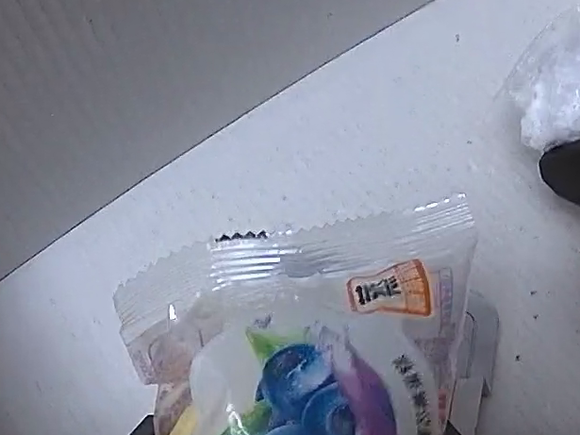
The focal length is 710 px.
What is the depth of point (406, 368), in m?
0.124
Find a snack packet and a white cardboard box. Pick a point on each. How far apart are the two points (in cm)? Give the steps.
Snack packet: at (300, 356), depth ≈ 12.3 cm
White cardboard box: at (284, 14), depth ≈ 20.1 cm
Difference in the image plane ≈ 9.0 cm
Depth difference = 20.1 - 12.3 = 7.8 cm
Distance = √(difference in the image plane² + depth difference²) = √(9.0² + 7.8²) = 11.9 cm
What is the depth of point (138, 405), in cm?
19.5
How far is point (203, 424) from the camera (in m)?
0.121
